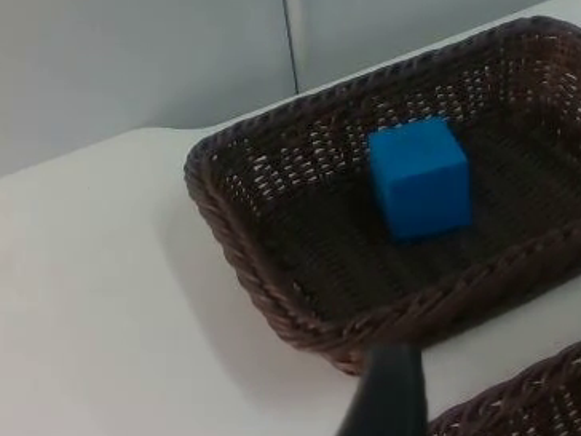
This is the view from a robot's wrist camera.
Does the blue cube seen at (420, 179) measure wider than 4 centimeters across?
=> yes
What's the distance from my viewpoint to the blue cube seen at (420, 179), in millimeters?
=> It's 571 millimeters away.
